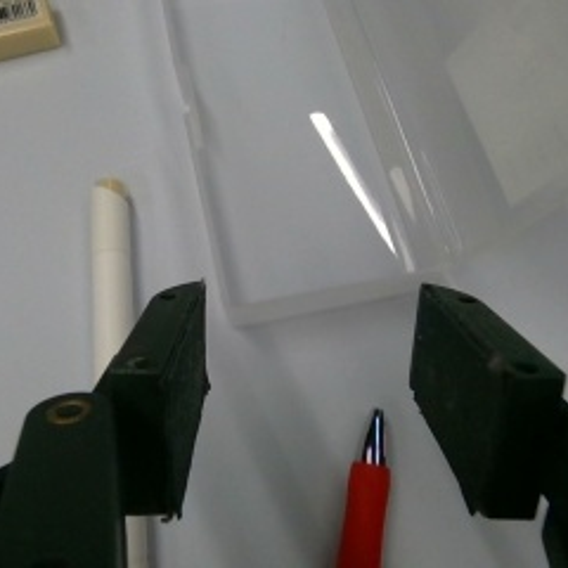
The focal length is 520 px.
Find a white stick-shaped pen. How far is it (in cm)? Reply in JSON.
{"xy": [112, 266], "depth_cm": 16.5}
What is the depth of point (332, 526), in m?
0.146
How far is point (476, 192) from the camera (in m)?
0.187
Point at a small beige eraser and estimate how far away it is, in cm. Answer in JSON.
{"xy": [13, 27], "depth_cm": 20.0}
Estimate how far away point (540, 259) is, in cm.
17.8
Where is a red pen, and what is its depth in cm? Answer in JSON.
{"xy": [368, 502], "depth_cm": 14.0}
